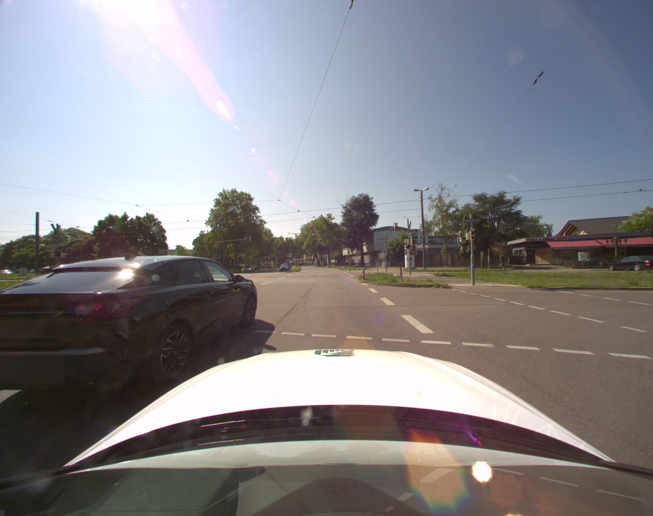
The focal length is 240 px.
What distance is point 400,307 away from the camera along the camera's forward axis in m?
7.73

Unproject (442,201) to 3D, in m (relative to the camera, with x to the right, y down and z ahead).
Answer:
(18.10, -8.89, 39.87)

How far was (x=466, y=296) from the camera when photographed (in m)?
9.42

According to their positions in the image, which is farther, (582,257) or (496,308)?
(582,257)

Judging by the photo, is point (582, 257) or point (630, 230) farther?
point (630, 230)

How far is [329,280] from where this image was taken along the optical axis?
19.8 metres

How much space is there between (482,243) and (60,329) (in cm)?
4158

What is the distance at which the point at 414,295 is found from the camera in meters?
10.0

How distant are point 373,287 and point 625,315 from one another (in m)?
8.51

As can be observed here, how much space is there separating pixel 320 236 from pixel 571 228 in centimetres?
4670

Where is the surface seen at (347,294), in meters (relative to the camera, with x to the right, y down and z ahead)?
(0.72, 1.66, 10.85)

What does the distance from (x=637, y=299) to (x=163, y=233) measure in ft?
221

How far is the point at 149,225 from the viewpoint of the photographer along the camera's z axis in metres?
50.2

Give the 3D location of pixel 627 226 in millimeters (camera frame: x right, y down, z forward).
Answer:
(37880, -3737, 31245)

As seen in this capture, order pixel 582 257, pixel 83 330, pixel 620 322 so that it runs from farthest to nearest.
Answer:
pixel 582 257, pixel 620 322, pixel 83 330

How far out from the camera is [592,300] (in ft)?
27.5

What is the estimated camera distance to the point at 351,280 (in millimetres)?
18304

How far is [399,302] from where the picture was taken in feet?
28.0

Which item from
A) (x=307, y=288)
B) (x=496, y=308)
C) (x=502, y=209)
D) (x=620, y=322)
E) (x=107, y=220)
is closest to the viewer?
(x=620, y=322)

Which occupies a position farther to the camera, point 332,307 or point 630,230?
point 630,230

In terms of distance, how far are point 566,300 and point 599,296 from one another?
6.07 feet

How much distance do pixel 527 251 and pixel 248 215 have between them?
2182 inches

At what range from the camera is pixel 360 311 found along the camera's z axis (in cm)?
712
